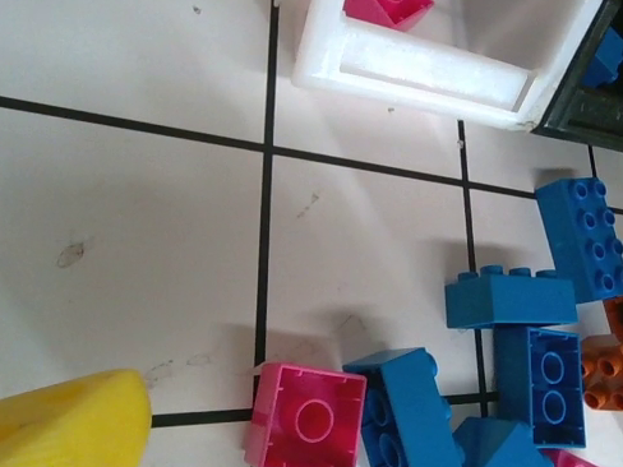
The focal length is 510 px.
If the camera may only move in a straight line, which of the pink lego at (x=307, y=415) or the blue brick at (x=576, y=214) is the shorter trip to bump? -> the pink lego
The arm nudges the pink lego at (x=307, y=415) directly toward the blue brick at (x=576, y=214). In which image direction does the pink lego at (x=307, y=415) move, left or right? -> right
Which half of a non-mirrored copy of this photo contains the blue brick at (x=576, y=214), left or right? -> right
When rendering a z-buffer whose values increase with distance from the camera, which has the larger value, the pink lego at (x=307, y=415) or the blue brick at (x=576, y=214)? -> the blue brick
